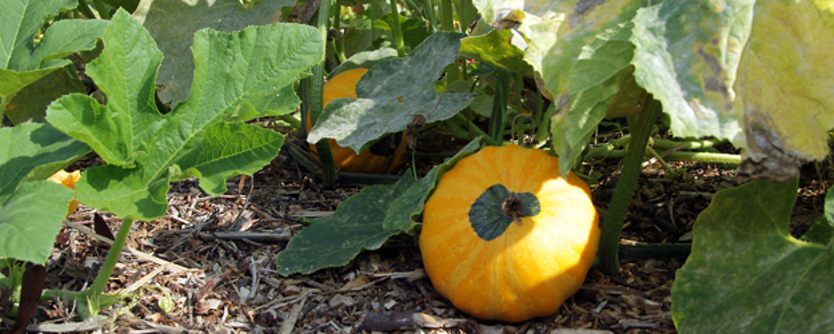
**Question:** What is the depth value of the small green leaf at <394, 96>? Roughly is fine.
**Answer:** 35 in

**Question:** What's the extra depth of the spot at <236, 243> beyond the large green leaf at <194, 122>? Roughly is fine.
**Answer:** 6 in

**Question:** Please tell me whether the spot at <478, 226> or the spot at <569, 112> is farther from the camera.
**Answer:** the spot at <478, 226>

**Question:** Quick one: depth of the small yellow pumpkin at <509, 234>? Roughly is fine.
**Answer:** 29 in

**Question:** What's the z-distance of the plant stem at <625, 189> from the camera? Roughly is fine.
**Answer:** 29 in

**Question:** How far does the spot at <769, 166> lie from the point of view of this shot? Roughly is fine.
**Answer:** 23 in

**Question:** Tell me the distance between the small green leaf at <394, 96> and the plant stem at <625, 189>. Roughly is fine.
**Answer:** 11 in

